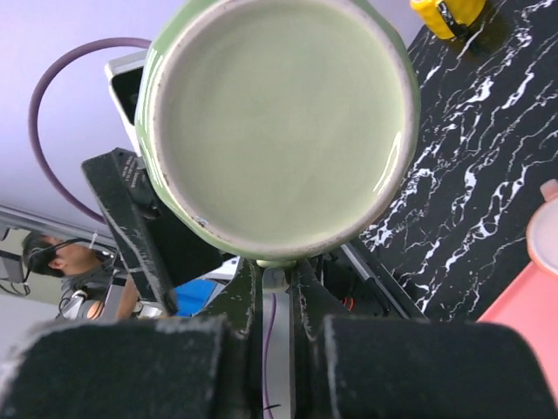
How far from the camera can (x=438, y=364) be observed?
0.103 ft

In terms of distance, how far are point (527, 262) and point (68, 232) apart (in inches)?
31.66

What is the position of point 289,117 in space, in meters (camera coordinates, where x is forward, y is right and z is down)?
(0.089, 0.002, -0.025)

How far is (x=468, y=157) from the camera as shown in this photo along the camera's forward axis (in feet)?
1.553

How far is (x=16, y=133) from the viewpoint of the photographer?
60.9 cm

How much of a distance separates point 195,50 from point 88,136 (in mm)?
666

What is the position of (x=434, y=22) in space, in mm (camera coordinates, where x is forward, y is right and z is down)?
(562, 253, -318)

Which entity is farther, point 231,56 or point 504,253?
point 504,253

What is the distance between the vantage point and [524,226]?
15.02 inches

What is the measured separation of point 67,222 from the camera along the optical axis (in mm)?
724

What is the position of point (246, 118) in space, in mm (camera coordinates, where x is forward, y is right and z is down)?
(89, -9, -25)

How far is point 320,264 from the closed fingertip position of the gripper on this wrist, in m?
0.395

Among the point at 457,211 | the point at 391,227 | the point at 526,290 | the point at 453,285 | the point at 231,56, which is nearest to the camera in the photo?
the point at 231,56

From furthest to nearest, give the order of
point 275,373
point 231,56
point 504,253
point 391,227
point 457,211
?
1. point 275,373
2. point 391,227
3. point 457,211
4. point 504,253
5. point 231,56

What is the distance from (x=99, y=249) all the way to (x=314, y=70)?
30.63 inches

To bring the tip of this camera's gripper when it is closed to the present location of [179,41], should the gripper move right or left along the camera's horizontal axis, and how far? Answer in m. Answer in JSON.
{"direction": "left", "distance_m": 0.023}

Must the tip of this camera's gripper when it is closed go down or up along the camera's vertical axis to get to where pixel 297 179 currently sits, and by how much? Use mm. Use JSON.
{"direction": "up", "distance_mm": 29}

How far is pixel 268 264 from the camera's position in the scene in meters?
0.118

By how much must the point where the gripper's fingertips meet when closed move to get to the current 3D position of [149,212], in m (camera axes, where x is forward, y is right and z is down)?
(0.073, -0.085, -0.020)

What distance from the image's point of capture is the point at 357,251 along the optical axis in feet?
1.941

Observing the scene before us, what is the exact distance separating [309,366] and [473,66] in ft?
1.992

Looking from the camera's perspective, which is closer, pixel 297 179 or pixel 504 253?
pixel 297 179

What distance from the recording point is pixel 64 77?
58.1 centimetres

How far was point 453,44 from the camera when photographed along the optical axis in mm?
572

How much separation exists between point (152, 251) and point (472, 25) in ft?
2.039

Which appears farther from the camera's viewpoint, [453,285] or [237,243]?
[453,285]

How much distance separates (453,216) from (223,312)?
0.452 metres
